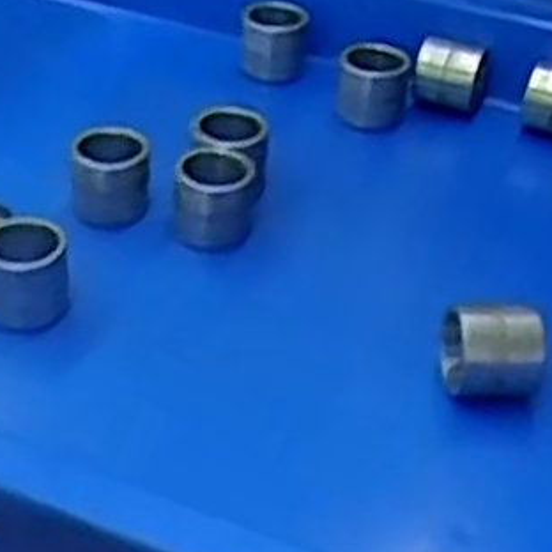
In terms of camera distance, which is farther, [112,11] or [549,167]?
[112,11]

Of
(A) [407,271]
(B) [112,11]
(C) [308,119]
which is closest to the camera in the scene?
(A) [407,271]

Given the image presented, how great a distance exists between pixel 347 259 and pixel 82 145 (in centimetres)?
9.3

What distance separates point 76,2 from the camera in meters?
0.558

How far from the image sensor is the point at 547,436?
0.363 meters

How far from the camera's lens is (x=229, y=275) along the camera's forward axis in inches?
16.09

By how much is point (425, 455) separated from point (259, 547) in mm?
91

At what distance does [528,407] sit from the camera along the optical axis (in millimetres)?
366

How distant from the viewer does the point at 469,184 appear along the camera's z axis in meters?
0.484

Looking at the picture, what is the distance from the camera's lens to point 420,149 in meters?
0.489

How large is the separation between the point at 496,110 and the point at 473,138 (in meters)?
0.014

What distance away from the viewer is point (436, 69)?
1.625 ft

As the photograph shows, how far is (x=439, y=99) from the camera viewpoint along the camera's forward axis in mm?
496

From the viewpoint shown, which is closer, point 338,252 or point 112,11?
point 338,252

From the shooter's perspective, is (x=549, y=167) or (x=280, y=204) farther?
(x=549, y=167)

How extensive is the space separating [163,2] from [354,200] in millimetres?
144

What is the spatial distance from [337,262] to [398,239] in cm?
2.8

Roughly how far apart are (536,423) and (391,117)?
158mm

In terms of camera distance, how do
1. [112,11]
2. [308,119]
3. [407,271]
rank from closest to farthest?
[407,271]
[308,119]
[112,11]

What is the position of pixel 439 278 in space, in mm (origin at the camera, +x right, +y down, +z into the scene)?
(54, 1, 444)

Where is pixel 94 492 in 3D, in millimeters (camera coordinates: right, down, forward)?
(-40, 47, 290)

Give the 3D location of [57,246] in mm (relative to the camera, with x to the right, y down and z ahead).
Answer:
(-63, -8, 378)

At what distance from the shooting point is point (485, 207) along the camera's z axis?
0.475m
